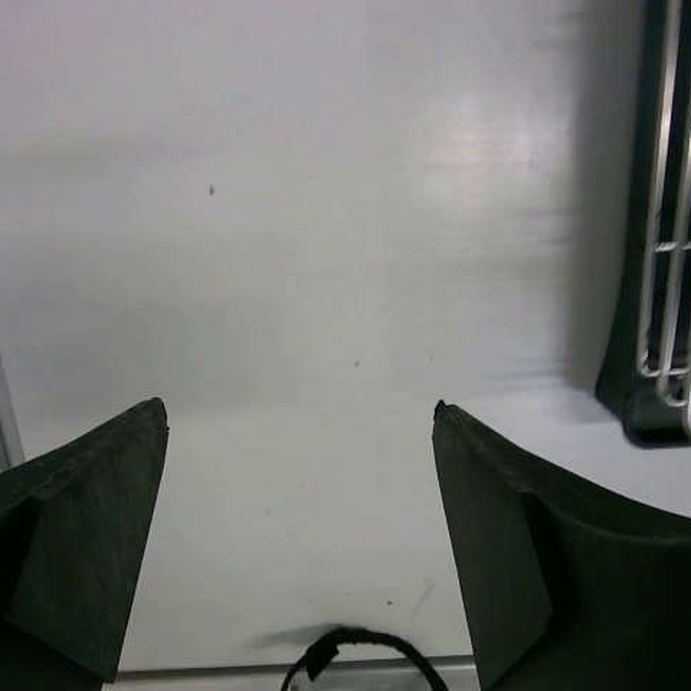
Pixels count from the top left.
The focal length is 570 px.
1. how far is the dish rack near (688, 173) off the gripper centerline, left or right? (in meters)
About 0.175 meters to the right.
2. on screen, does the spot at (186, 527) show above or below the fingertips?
The spot at (186, 527) appears below the fingertips in the picture.
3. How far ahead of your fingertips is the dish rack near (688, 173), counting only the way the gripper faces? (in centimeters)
The dish rack near (688, 173): 14.3 centimeters.
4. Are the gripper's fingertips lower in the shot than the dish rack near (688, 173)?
Yes.
